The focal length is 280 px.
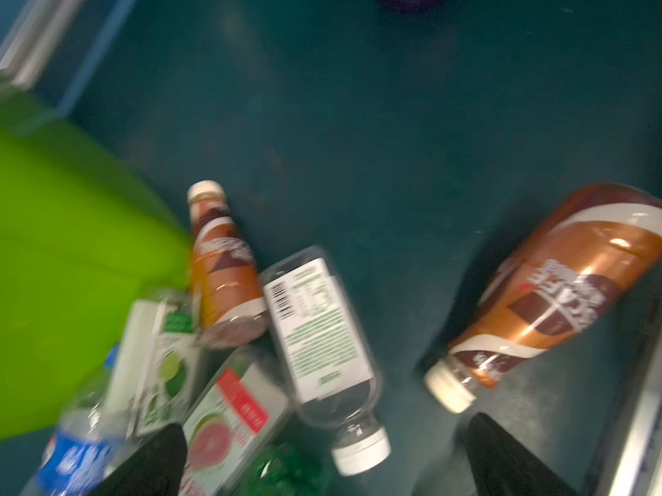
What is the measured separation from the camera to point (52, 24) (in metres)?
0.363

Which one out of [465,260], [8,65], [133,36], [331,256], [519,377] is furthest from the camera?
[133,36]

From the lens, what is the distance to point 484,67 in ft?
0.957

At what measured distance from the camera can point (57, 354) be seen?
19.8 centimetres

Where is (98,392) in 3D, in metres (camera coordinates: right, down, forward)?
(-0.202, 0.117, 0.226)

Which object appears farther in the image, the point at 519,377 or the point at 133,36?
the point at 133,36

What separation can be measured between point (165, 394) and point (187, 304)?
0.232ft

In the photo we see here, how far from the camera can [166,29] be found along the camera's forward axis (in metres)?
0.433

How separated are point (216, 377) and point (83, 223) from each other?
13.8 cm

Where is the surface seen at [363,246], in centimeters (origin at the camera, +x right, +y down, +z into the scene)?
(3.0, 0.1, 26.6)

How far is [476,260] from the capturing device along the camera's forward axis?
24.0 cm

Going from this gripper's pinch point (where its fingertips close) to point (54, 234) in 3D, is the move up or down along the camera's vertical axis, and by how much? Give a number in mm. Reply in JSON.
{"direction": "up", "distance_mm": 65}

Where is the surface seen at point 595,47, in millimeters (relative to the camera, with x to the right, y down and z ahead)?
(234, -165, 272)

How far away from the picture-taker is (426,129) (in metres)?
0.287

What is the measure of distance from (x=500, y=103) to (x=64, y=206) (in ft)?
1.149

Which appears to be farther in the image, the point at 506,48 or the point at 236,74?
the point at 236,74

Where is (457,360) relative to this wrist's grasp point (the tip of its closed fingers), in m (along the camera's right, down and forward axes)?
(0.091, 0.015, 0.101)

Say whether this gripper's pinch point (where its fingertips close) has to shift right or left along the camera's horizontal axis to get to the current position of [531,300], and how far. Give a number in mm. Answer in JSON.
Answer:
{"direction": "right", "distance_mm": 125}

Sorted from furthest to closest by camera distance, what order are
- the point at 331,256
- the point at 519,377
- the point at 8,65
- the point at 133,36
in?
the point at 133,36 → the point at 8,65 → the point at 331,256 → the point at 519,377

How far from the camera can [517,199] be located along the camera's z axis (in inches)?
9.73

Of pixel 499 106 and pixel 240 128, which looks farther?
pixel 240 128

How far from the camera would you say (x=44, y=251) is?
15.3 cm

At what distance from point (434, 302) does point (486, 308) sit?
5.1 centimetres

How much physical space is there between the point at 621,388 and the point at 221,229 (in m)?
0.323

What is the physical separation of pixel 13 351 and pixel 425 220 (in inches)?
12.58

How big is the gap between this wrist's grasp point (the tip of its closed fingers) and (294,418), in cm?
16.8

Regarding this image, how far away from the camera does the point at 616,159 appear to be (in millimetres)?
240
